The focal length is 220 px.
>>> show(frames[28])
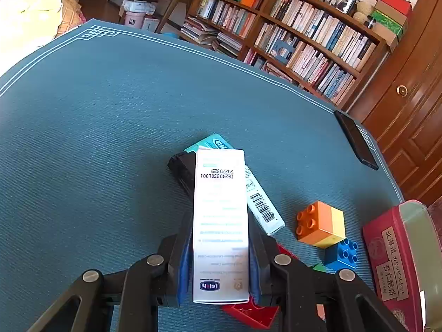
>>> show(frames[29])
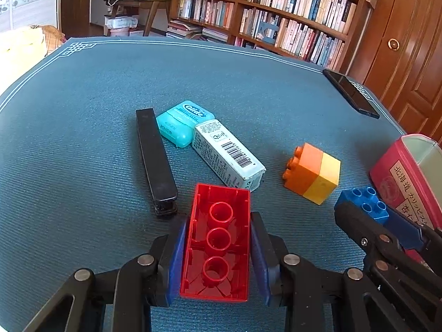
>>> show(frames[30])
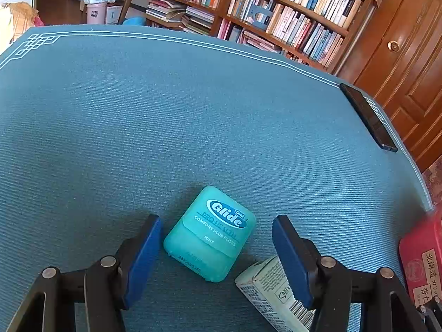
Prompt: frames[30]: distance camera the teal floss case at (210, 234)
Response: approximately 0.119 meters

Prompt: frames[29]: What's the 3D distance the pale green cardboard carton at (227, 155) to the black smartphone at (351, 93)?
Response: approximately 0.373 meters

